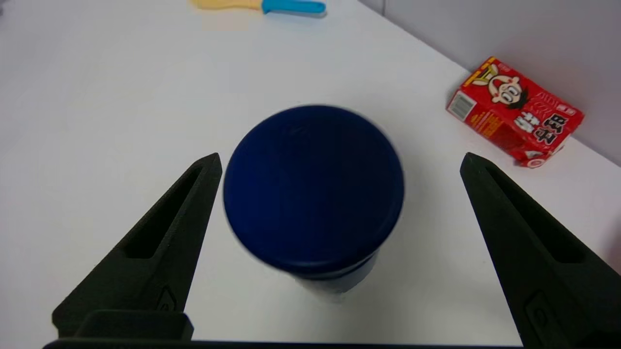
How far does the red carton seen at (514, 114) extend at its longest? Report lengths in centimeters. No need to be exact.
around 9 cm
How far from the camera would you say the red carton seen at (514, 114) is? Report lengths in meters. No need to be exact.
Roughly 0.26 m.
